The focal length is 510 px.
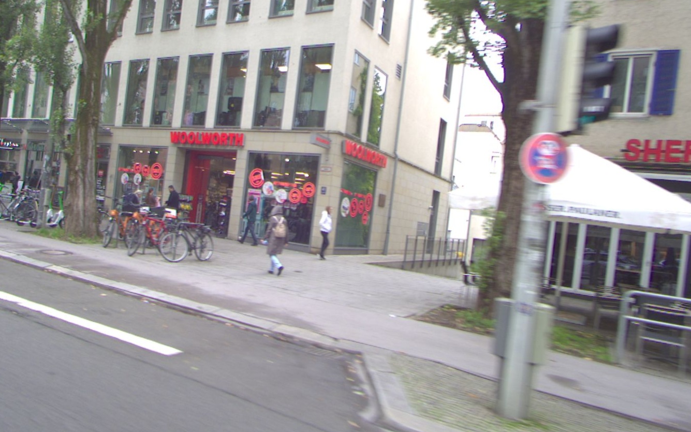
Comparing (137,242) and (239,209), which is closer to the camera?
(137,242)

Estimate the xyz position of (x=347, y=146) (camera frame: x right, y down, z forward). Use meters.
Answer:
(0.05, -2.39, 18.47)

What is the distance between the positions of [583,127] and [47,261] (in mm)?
9445

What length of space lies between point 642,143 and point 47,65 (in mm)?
15550

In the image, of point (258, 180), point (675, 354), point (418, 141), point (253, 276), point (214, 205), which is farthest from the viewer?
point (214, 205)

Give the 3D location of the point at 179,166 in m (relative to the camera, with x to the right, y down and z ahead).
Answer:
(-7.21, -2.10, 21.59)

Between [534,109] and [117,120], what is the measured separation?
22.8 m

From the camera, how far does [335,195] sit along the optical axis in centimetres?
1835

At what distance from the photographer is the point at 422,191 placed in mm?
26911

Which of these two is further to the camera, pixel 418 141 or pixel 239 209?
pixel 418 141

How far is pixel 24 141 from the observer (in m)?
26.5

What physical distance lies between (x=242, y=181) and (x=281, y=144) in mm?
2187

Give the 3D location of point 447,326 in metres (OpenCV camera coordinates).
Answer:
(1.63, 1.72, 8.50)

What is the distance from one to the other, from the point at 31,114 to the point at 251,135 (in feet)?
50.4

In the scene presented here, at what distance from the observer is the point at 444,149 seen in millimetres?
30023

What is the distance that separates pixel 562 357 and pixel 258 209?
13.1m

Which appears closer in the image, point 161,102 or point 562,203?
point 562,203

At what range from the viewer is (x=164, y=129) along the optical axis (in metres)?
21.8

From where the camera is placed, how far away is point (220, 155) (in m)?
21.5

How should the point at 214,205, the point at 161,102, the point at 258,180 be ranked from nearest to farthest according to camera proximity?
the point at 258,180, the point at 161,102, the point at 214,205

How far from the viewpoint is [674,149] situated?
1284cm

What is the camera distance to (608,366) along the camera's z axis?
282 inches

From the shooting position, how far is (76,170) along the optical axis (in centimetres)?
1368
